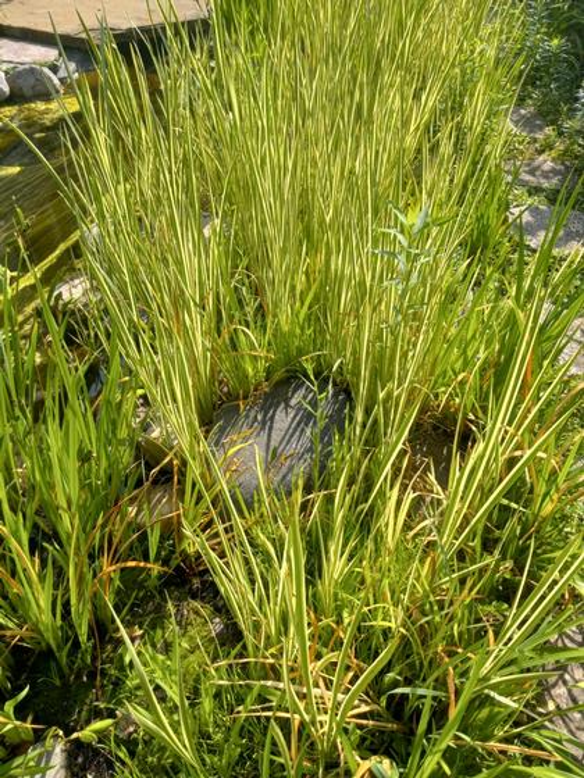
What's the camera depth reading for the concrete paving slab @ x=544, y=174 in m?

I'd say 4.32 meters.

